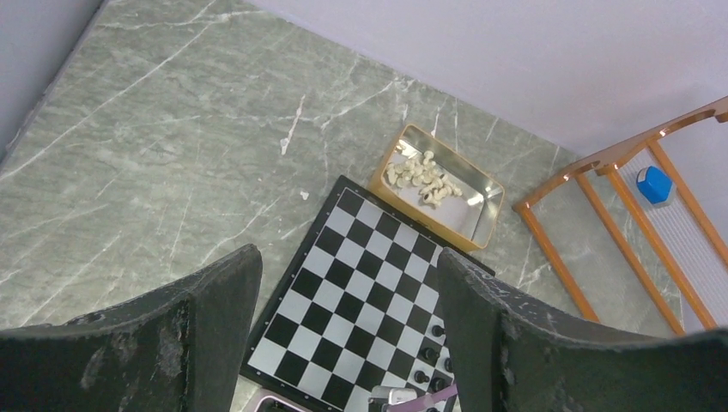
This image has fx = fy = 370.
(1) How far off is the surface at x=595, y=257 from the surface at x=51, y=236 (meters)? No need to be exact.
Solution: The distance is about 0.82 m.
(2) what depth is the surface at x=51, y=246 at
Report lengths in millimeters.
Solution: Maybe 397 mm.
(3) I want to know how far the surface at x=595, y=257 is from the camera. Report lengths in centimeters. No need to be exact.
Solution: Approximately 68 cm.
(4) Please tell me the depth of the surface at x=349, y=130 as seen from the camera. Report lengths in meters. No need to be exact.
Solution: 0.57 m from the camera.
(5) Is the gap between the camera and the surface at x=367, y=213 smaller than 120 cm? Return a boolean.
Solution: True
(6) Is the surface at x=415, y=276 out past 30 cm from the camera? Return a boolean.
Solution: True
